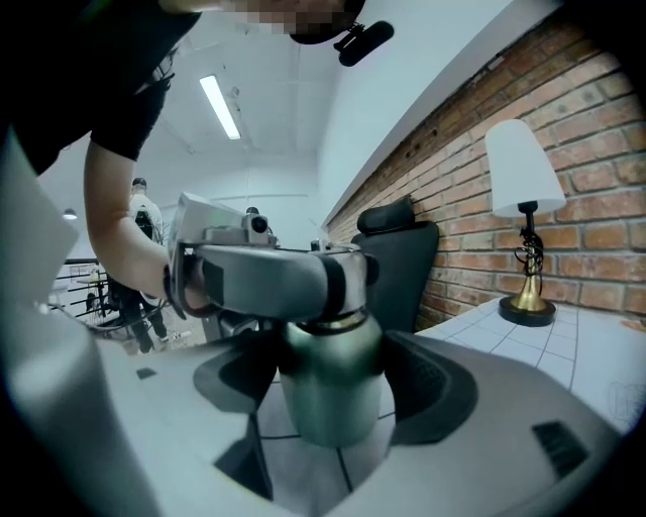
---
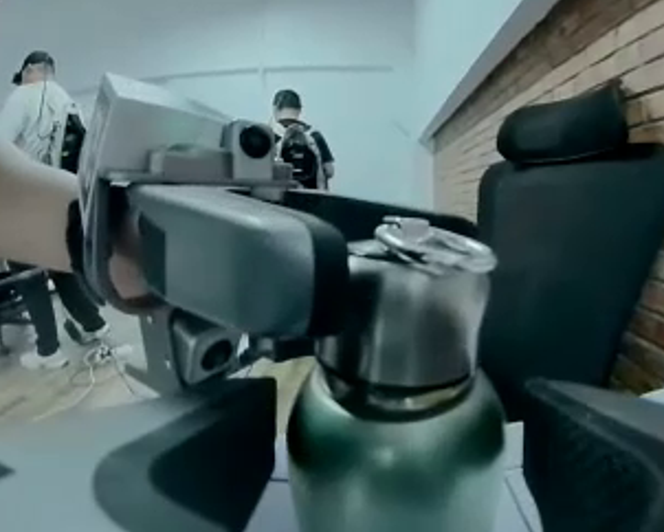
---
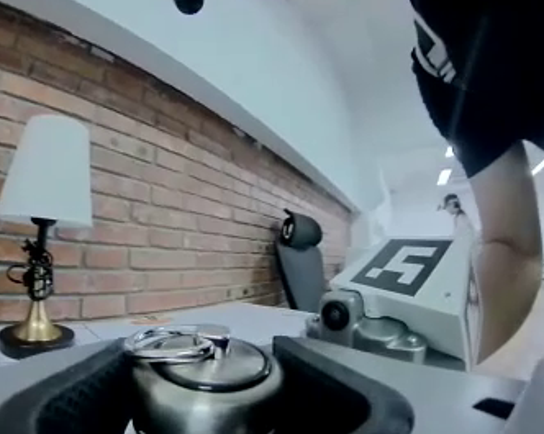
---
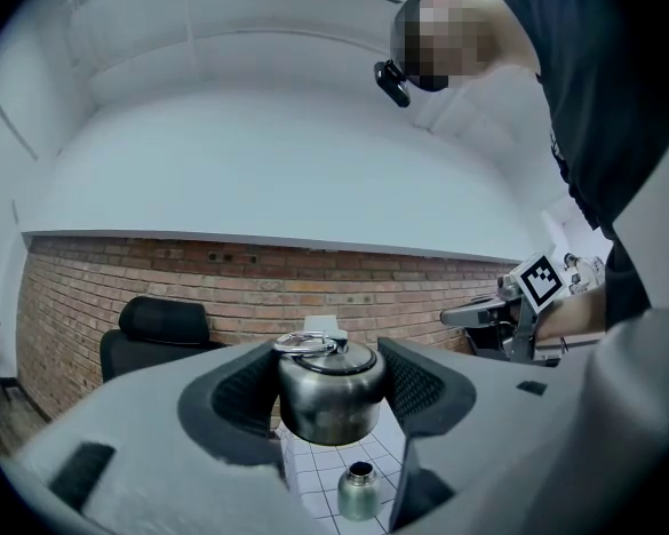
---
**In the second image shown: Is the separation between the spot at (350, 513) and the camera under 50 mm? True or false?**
false

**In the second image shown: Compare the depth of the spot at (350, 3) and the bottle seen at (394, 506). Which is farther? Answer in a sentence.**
Comparing the spot at (350, 3) with the bottle seen at (394, 506), the object at greater depth is the spot at (350, 3).

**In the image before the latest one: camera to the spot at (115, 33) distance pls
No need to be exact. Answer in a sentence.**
Relative to the camera, the spot at (115, 33) sits at a depth of 426 mm.

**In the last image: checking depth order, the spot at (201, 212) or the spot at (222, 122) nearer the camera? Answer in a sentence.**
Between the spot at (201, 212) and the spot at (222, 122), the one closer to the camera is the spot at (201, 212).

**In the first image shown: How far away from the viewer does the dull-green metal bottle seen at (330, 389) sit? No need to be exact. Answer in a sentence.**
Measured from the camera, the dull-green metal bottle seen at (330, 389) is 78 mm away.

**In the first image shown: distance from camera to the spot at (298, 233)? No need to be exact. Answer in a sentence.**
The range from the camera to the spot at (298, 233) is 3074 mm.

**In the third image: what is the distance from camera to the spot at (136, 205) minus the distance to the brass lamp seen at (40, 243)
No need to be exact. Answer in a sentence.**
The spot at (136, 205) sits deeper in the scene than the brass lamp seen at (40, 243), by 296 mm.

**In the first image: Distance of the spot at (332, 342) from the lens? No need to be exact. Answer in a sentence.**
From where the picture was taken, the spot at (332, 342) is about 81 mm away.

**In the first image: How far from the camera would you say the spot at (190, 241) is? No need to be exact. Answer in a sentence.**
Relative to the camera, the spot at (190, 241) sits at a depth of 94 mm.

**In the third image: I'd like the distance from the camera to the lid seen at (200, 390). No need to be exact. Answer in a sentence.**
The distance from the camera to the lid seen at (200, 390) is 78 mm.

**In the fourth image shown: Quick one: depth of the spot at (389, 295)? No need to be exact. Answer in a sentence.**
Looking through the camera, the spot at (389, 295) is about 866 mm away.

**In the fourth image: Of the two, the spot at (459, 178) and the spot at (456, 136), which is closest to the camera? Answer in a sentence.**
In the depth comparison of the spot at (459, 178) and the spot at (456, 136), the closer one is the spot at (459, 178).

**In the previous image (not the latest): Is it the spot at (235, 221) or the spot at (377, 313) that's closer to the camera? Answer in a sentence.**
Of the spot at (235, 221) and the spot at (377, 313), the one in front from the camera's view is the spot at (377, 313).

